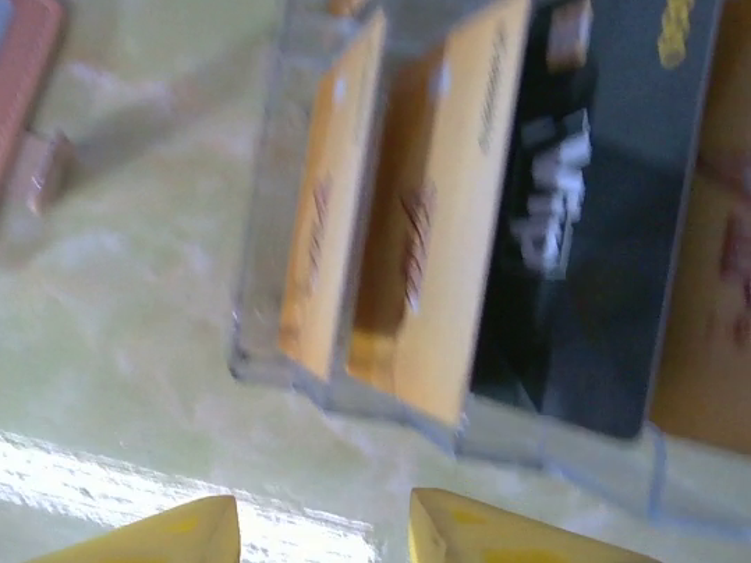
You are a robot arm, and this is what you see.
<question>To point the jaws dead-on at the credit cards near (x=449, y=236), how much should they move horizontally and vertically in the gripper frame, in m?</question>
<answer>You'd move 0.027 m to the right and 0.037 m up.</answer>
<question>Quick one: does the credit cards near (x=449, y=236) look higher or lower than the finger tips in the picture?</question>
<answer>The credit cards near (x=449, y=236) is higher in the picture.</answer>
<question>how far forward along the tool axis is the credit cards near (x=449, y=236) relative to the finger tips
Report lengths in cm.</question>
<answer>It's 4.1 cm.</answer>
